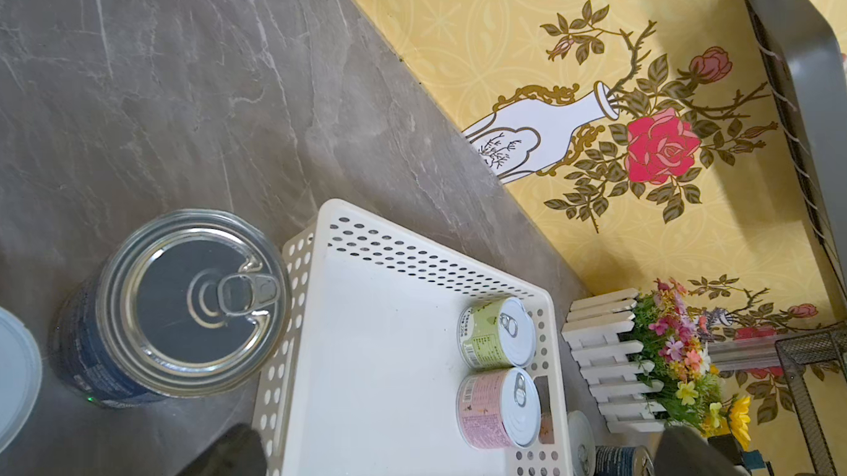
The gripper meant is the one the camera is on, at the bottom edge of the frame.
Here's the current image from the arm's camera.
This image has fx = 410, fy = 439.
1. gripper to the pink can @ (497, 396): go left or go right?
right
2. gripper pushed 0.2 metres where it points... still short of the green can @ (497, 342)? (Y/N)
Y
3. To grab the green can @ (497, 342), do I steer left or right?
right
4. How far is the pink can @ (497, 396) in front of your fingers, counting only the gripper's forward direction?
0.245 metres
